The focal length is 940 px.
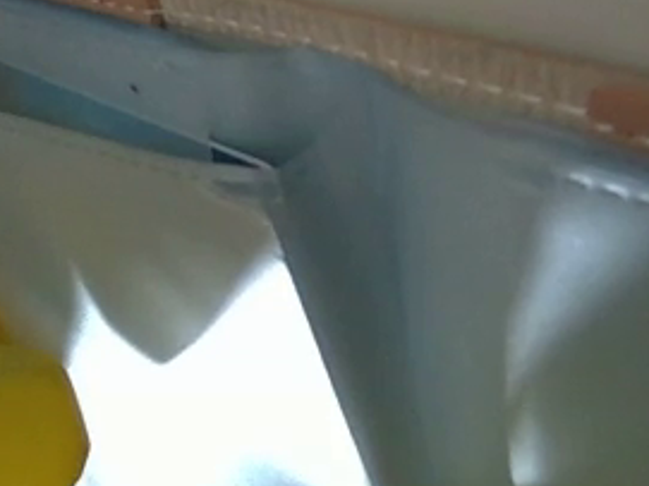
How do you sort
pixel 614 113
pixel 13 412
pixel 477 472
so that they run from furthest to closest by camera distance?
pixel 13 412 → pixel 477 472 → pixel 614 113

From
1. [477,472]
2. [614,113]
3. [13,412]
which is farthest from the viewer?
[13,412]

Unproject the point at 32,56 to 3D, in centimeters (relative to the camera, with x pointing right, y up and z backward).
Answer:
(-3.0, 1.9, -9.6)

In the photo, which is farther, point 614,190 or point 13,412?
point 13,412

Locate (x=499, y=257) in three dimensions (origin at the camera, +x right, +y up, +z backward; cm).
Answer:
(1.2, -0.1, -6.3)

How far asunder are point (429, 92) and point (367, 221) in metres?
0.012

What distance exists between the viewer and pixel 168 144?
0.282ft

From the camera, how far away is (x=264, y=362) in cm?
8.3

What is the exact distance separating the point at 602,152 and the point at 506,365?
1.9cm

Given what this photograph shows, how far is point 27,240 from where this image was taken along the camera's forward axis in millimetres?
97

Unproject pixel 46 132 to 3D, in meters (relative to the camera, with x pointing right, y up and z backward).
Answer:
(-0.025, 0.010, -0.083)

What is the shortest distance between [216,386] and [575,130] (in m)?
0.048

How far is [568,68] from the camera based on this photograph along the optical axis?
0.183ft

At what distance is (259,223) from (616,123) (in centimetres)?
2.8

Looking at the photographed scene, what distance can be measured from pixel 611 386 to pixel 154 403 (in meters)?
0.056

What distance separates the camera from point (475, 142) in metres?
0.061

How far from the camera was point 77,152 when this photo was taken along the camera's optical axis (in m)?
0.081

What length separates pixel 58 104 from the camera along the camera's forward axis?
0.098 meters

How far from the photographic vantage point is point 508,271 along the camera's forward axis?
2.49 inches

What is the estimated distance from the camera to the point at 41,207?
0.091 metres

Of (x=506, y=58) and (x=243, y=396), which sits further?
(x=243, y=396)
